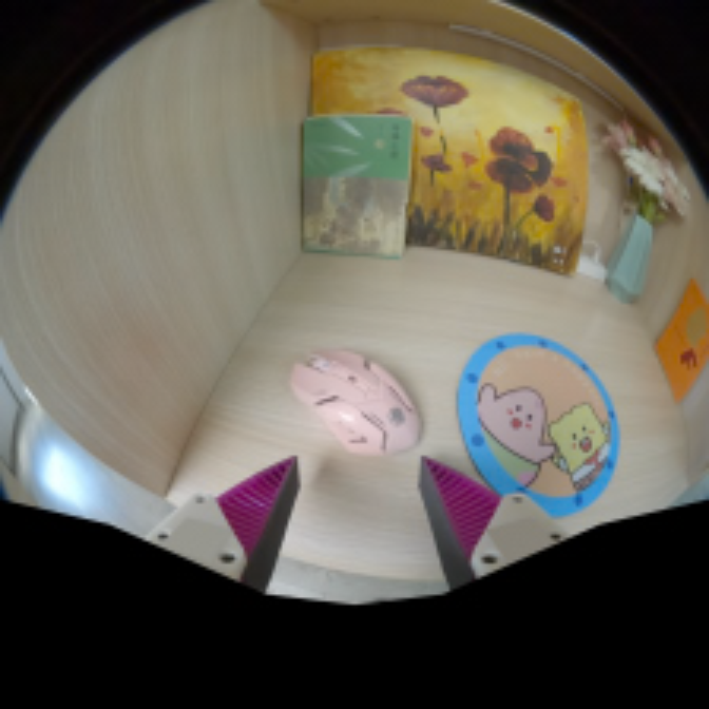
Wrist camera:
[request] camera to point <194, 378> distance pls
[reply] About 23.0 cm from the camera.
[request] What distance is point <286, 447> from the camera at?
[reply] Looks like 21.8 cm.
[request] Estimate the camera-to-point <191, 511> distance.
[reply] I'd say 8.1 cm.
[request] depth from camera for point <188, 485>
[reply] 19.0 cm, roughly.
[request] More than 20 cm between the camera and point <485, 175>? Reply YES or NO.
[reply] YES
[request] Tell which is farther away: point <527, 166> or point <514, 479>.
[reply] Point <527, 166>.
